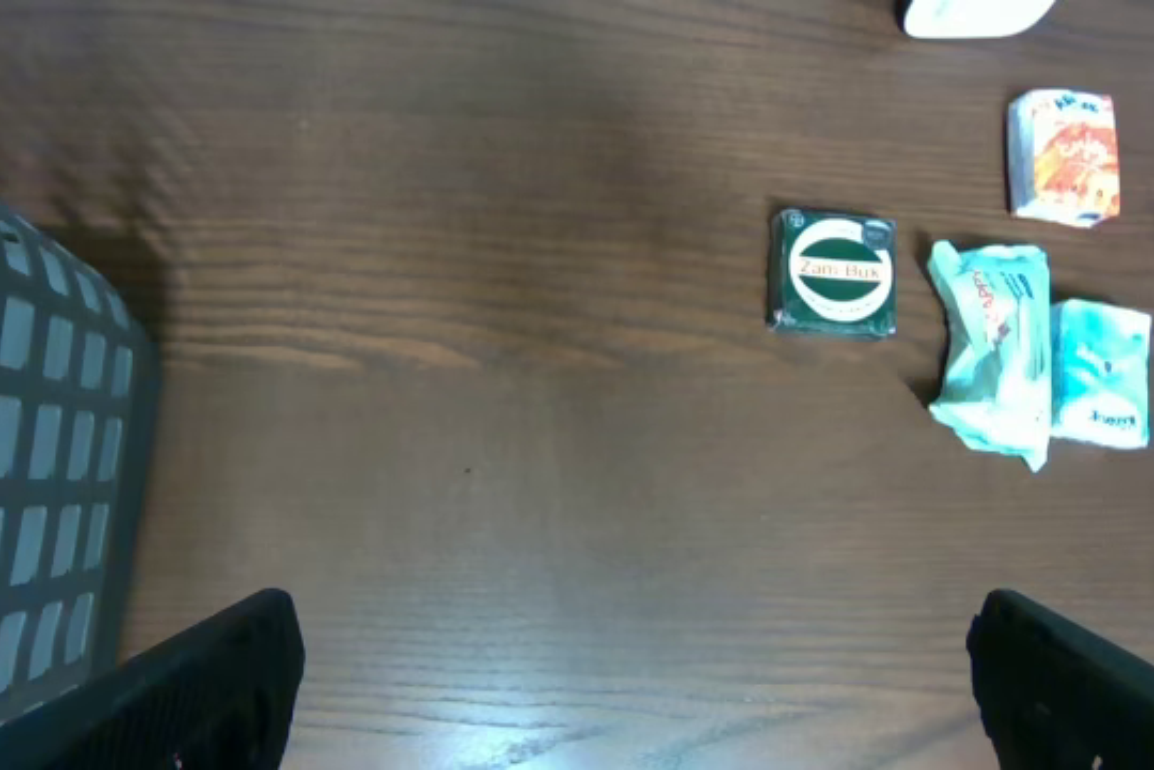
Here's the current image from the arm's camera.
Tell me the width of the dark green Zam-Buk tin in the real world. (Unit: centimetres)
Answer:
6.4 cm
Work out how far the teal packet seen at (992, 281) is from the dark green Zam-Buk tin seen at (830, 285). (Unit: centimetres)
Answer:
9.0 cm
Tell me how far into the scene the dark green Zam-Buk tin sits, measured from the camera. (Unit: centimetres)
Answer:
36.2 cm
